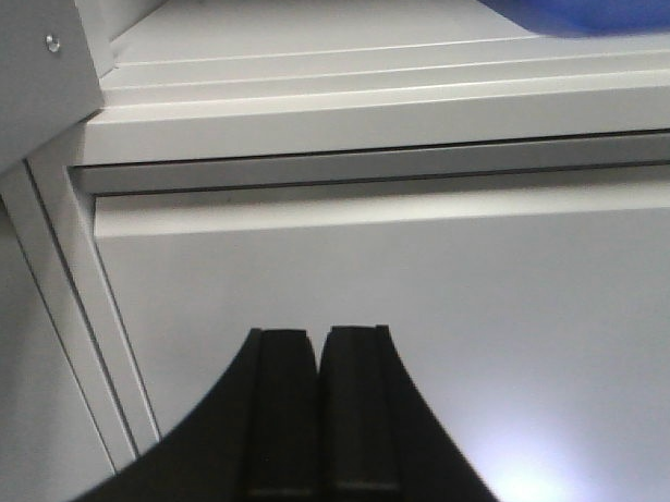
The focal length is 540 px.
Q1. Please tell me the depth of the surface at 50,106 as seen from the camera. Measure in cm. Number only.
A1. 23.7

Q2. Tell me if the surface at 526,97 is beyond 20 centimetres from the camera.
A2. yes

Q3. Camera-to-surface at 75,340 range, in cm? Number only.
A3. 34.9

